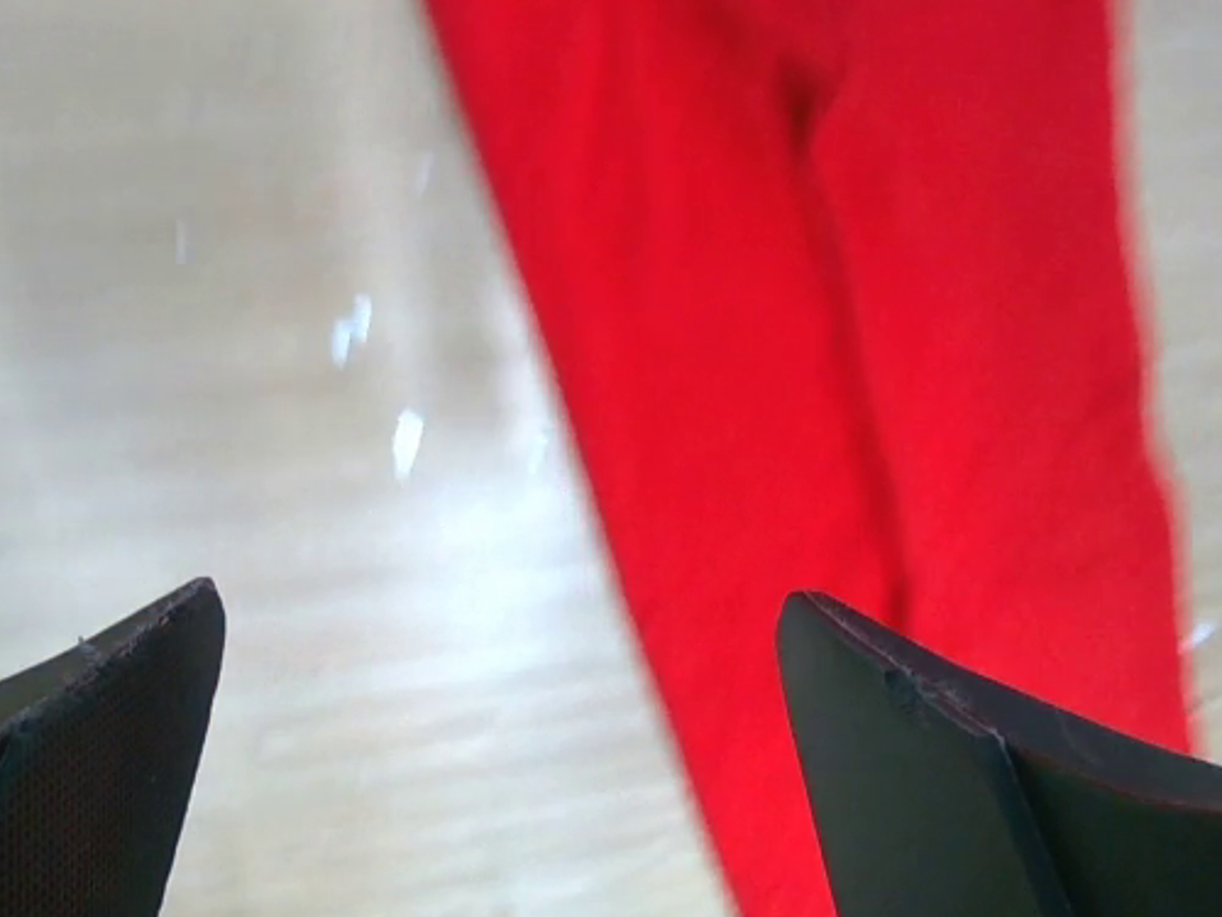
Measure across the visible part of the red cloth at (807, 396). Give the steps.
Actual span ~ 22.2 cm
Edge pixels: (588, 470), (1128, 288)
Apparent span = sqrt((1128 - 588)**2 + (470 - 288)**2) = 570 px
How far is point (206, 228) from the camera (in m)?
0.309
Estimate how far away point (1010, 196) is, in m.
0.351
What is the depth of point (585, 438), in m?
0.341
